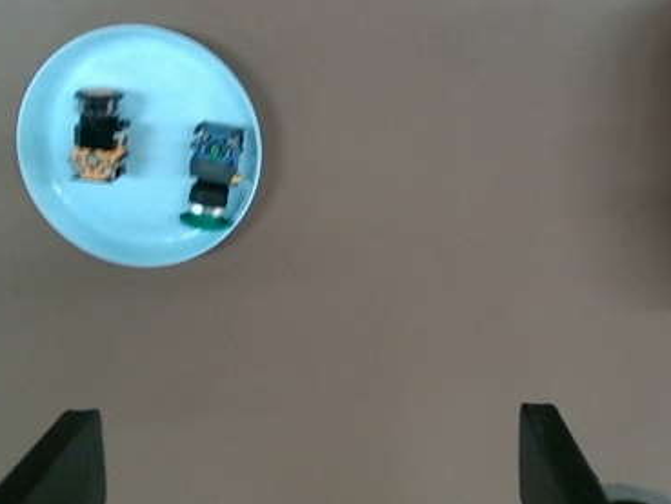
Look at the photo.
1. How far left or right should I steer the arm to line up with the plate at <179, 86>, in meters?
0.128m to the left.
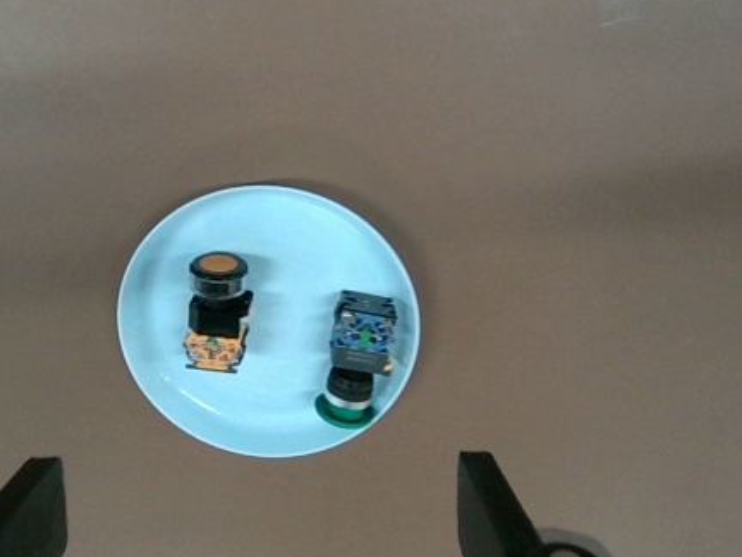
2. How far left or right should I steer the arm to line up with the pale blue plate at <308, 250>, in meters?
0.010m to the right.
